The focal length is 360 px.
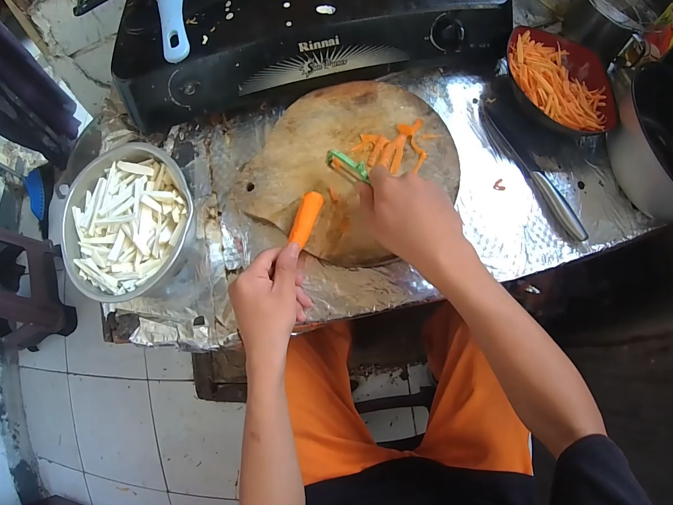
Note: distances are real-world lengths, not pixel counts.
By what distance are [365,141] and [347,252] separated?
138 millimetres

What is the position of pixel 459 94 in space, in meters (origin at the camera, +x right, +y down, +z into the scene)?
(0.173, -0.218, 0.441)

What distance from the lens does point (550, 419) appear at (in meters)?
0.25

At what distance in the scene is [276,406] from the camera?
34.0 centimetres

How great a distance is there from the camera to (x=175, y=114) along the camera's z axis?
42.0cm

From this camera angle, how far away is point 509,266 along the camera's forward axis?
39.0cm

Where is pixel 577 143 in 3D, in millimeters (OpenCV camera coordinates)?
(358, -152, 420)

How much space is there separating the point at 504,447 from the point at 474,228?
0.29 meters

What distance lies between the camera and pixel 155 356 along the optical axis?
103.1cm

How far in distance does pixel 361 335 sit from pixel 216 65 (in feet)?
2.52

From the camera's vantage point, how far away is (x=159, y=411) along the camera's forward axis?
3.253 feet

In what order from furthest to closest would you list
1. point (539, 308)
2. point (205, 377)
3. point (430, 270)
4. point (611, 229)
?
point (205, 377), point (539, 308), point (611, 229), point (430, 270)

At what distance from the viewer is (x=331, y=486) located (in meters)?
0.39

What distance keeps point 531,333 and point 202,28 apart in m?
0.51

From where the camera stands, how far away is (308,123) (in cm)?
42.9

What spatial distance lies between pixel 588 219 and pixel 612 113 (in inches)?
6.41

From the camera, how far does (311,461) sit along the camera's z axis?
0.39 metres

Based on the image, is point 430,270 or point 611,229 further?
point 611,229

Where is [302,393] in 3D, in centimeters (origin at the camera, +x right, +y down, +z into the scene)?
(-4.3, 18.3, 43.5)

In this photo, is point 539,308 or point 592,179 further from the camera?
point 539,308

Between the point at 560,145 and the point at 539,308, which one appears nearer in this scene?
the point at 560,145

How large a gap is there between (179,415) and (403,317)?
0.77 m

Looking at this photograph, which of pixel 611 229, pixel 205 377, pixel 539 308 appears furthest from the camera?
pixel 205 377
